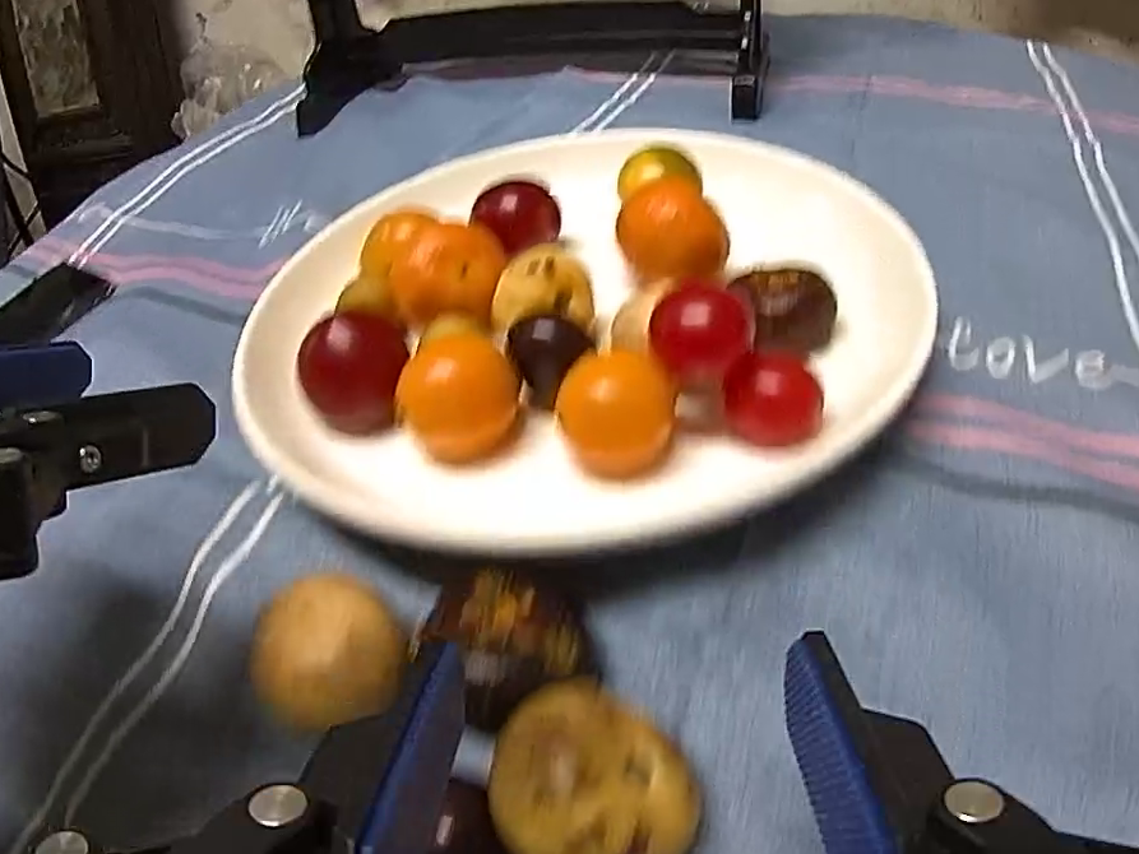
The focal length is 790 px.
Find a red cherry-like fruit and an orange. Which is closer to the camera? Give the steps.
Red cherry-like fruit: at (353, 356), depth ≈ 24.5 cm
Orange: at (672, 235), depth ≈ 27.8 cm
Depths: 24.5 < 27.8
Closer: red cherry-like fruit
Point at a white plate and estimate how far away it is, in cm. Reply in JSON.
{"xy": [785, 207], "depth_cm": 32.8}
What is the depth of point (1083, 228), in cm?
32.5
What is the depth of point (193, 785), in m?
0.176
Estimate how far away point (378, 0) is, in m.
1.211
